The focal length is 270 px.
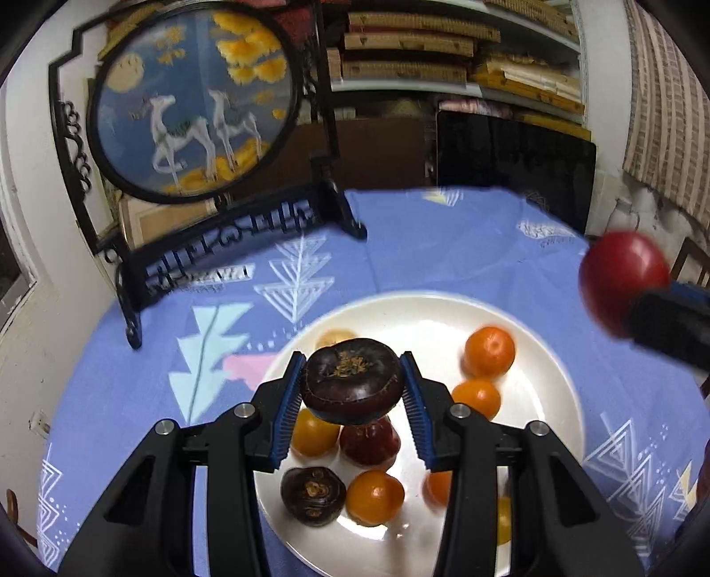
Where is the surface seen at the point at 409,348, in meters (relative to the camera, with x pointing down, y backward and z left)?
(0.052, -0.242, -0.053)

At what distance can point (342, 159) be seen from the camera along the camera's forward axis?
101.4 cm

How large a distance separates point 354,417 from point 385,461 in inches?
3.51

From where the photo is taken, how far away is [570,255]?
341mm

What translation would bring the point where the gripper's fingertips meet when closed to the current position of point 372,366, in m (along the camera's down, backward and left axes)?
(-0.006, 0.029, -0.009)

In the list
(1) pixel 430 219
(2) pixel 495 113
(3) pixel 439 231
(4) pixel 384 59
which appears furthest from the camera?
(2) pixel 495 113

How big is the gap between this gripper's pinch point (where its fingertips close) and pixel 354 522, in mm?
117

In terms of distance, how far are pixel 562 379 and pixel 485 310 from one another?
0.102m

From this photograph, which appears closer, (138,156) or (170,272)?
(138,156)

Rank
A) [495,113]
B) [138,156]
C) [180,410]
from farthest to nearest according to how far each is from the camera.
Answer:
1. [495,113]
2. [138,156]
3. [180,410]

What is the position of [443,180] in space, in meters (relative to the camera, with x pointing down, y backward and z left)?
(-0.458, -1.013, -0.379)

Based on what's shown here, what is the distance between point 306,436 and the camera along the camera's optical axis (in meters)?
0.156

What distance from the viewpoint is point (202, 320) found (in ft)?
0.982

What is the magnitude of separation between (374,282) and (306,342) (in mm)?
142

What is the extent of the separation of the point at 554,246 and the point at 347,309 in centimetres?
38.0

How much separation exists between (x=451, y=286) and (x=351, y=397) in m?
0.266

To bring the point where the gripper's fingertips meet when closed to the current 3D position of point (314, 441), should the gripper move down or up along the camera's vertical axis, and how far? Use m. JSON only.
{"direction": "down", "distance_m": 0.062}

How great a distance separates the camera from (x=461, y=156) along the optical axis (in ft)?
3.099

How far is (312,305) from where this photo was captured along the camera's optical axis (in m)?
0.311

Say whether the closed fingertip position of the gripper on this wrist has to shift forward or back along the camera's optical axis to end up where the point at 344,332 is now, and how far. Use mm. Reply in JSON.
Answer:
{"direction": "forward", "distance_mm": 91}

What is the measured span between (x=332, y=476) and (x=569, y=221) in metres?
1.567

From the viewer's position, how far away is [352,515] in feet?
0.409

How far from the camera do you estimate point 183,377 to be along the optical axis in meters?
0.237

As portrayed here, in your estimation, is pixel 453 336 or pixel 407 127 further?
pixel 407 127

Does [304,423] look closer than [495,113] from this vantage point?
Yes

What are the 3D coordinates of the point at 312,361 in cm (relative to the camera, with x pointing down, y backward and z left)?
(2.9, -10.9, 1.6)

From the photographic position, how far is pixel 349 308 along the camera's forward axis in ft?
0.822
